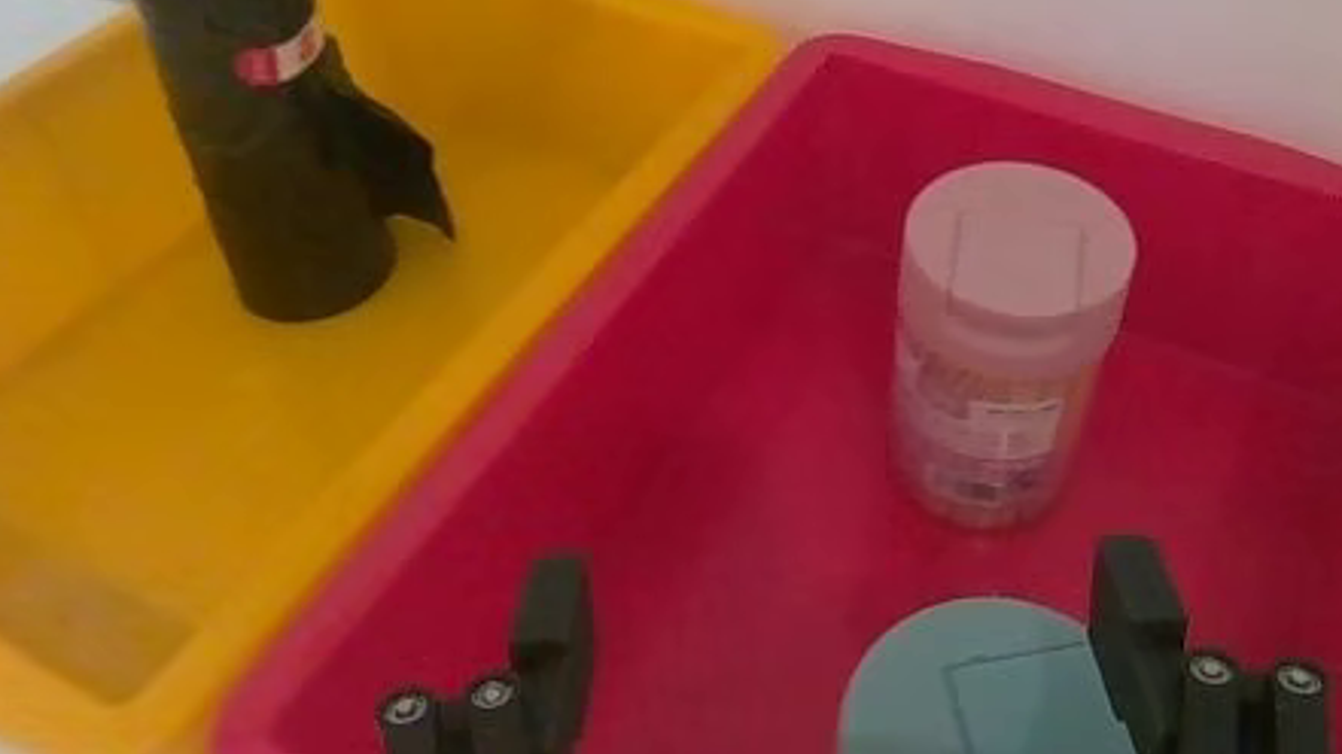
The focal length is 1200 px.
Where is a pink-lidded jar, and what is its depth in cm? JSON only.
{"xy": [1020, 256], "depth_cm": 25.6}
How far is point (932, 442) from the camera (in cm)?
28.3
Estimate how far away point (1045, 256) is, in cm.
25.6
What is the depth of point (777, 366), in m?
0.340
